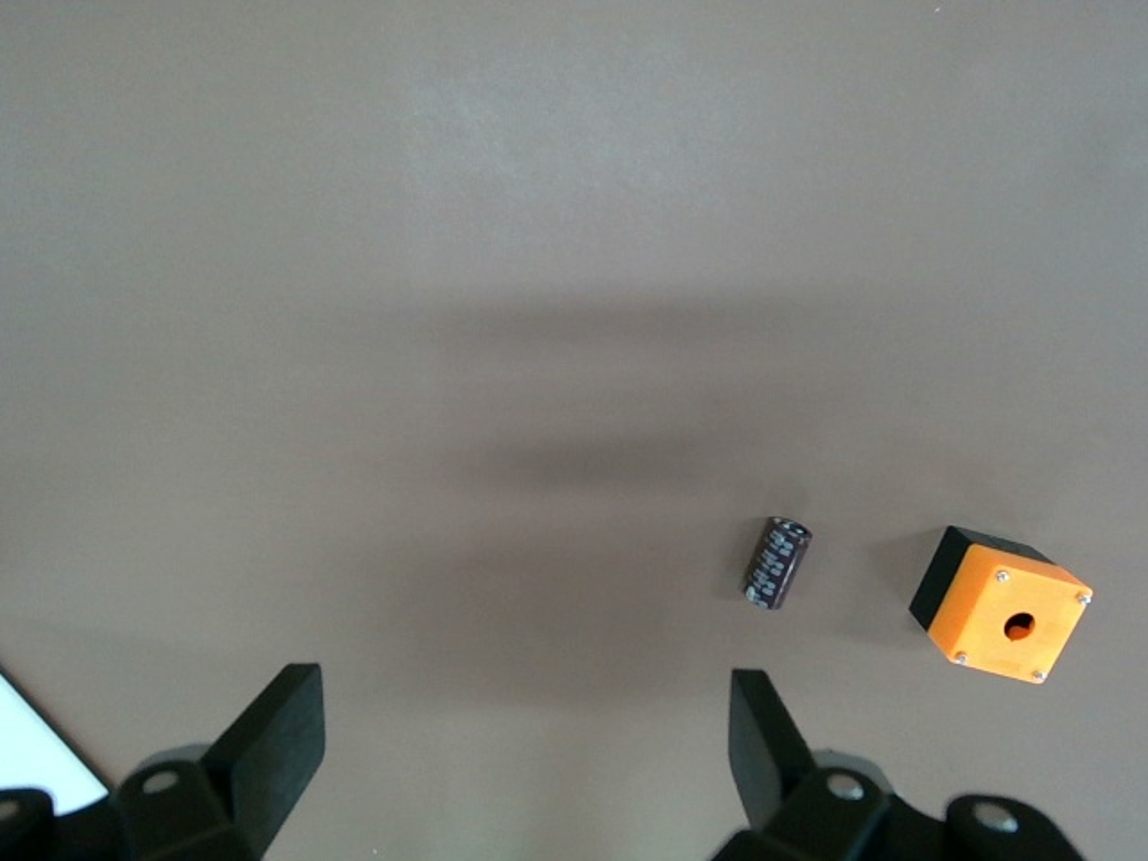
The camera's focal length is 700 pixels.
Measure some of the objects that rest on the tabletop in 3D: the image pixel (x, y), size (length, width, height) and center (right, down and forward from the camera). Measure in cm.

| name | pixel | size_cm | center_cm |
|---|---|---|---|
| orange and black box | [991, 603] | [8.3, 8.1, 6.0] | [29.7, 11.8, 48.8] |
| black cylindrical capacitor | [782, 544] | [6.4, 2.8, 2.6] | [14.4, 9.3, 50.0] |

